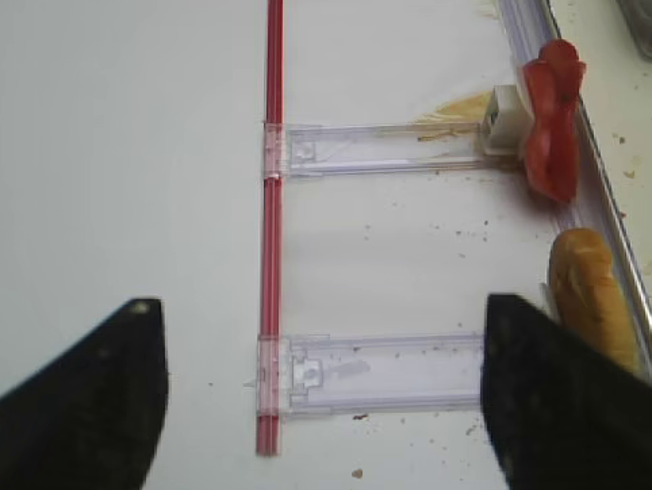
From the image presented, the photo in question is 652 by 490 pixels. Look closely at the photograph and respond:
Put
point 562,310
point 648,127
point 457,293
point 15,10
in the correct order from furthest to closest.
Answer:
1. point 15,10
2. point 648,127
3. point 457,293
4. point 562,310

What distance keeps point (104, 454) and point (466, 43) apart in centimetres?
40.8

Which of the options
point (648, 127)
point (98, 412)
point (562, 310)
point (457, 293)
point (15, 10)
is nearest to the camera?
point (98, 412)

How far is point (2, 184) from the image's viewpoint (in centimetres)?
38.8

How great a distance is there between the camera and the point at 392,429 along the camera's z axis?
0.321m

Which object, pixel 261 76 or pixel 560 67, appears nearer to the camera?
pixel 560 67

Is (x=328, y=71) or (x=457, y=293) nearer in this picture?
(x=457, y=293)

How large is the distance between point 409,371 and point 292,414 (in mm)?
60

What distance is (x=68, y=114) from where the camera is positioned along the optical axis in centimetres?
41.4

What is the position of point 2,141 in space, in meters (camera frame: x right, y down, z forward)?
(-0.199, -0.064, 0.405)

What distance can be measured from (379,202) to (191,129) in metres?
0.126

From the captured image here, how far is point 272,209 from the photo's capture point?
1.235 ft

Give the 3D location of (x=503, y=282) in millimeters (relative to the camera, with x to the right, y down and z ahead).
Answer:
(94, 19, 356)

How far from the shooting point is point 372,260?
0.364m

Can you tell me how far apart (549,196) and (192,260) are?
0.197m

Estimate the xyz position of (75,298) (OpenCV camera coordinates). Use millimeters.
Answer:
(-132, 28, 352)

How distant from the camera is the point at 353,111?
0.414 metres

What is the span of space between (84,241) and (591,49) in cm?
34.0

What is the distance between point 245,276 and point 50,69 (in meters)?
0.207

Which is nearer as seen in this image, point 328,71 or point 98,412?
point 98,412

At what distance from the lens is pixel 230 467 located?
31.2cm

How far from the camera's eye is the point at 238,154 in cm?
39.7

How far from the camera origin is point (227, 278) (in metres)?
0.357
